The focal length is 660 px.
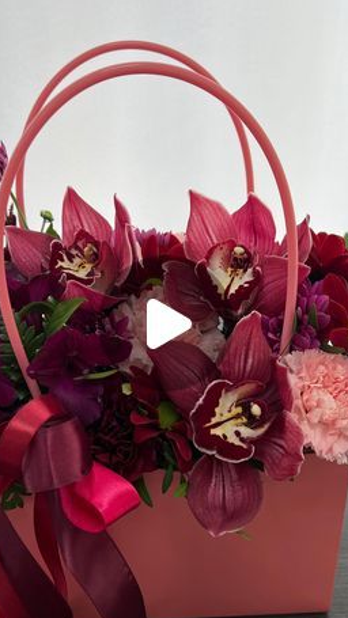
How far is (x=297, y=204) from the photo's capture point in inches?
53.7

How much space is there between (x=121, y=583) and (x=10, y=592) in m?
0.08

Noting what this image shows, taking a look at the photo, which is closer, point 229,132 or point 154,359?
point 154,359

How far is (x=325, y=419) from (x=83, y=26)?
0.98 metres

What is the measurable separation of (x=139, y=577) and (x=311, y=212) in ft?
3.13

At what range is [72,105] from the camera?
1.26 meters

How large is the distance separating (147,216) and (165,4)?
0.39 m

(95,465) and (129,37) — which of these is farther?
(129,37)

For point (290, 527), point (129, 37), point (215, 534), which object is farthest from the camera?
point (129, 37)

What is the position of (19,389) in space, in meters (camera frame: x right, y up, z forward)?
(-0.12, -0.06, 0.50)

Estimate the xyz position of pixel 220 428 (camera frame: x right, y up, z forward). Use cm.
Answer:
(3, -8, 46)

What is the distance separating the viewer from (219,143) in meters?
1.30

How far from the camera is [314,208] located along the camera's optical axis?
135cm

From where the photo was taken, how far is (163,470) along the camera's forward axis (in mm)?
508

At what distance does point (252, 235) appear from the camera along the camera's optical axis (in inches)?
21.3

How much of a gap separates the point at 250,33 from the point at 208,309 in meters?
0.87

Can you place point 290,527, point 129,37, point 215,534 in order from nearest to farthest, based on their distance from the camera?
point 215,534 < point 290,527 < point 129,37

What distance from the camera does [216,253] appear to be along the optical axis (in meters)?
0.51

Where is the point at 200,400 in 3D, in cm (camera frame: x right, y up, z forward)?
(2, -6, 46)

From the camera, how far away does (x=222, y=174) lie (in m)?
1.31

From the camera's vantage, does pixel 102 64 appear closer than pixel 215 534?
No

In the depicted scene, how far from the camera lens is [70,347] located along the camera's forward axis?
471 millimetres

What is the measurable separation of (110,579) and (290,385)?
200 mm
